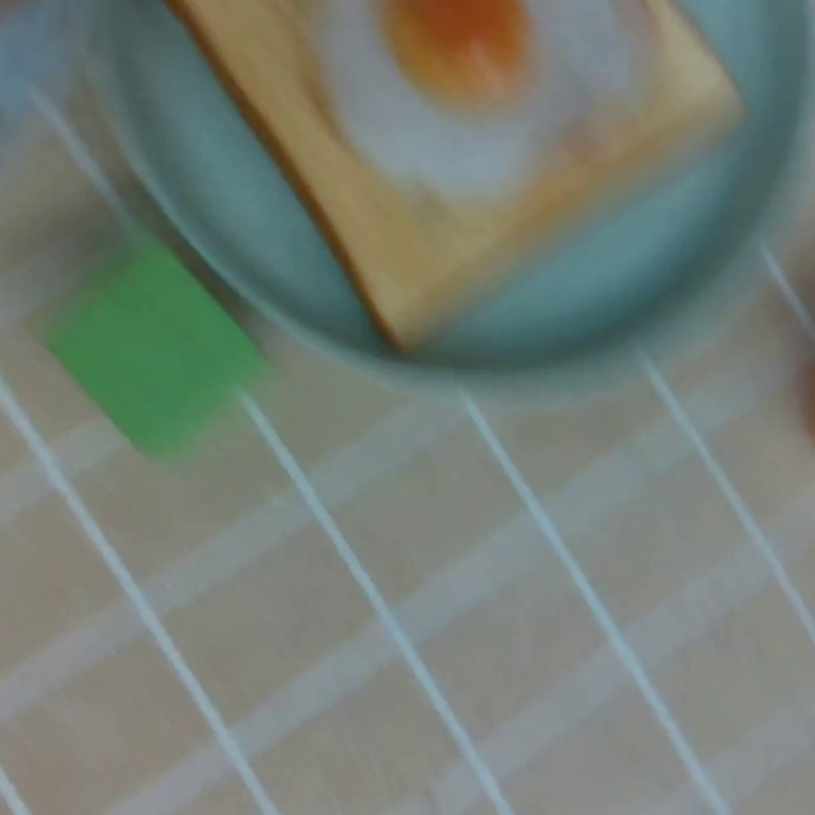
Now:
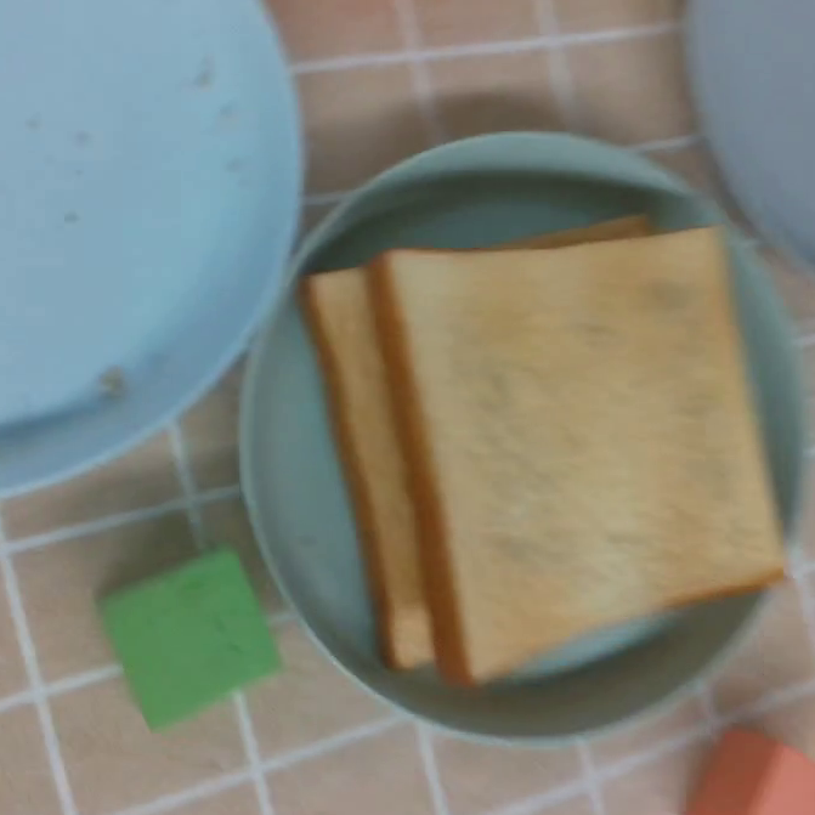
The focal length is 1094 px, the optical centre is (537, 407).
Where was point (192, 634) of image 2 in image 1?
[140, 329]
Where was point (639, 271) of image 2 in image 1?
out of view
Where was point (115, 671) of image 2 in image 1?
[110, 414]
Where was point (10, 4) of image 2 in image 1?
out of view
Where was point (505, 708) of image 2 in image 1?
[550, 354]
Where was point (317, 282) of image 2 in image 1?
out of view
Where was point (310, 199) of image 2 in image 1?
out of view
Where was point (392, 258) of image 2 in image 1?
out of view
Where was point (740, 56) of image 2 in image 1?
out of view
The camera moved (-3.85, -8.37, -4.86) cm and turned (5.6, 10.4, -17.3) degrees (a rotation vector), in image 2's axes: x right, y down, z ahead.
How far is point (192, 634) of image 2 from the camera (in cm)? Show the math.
In image 1: (140, 329)
Lens distortion: small
With the camera's turn undone = (140, 329) rotated by (-5.6, -10.4, 17.3) degrees = (-67, 278)
Parallax in y = 278 − 634 = -356 px
Pixels from centre = 278 − 407 = -129 px
Depth = (focal length × move down − pixels from centre × move ahead) / parallax = (1094 × (-8.37) − (-129) × (-4.86)) / (-356) = (-9156.78 − 626.94) / (-356) = -9783.72 / (-356) = 27.5 cm
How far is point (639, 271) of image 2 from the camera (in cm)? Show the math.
In image 1: out of view, so can't triangulate
Depth ≈ 32.6 cm
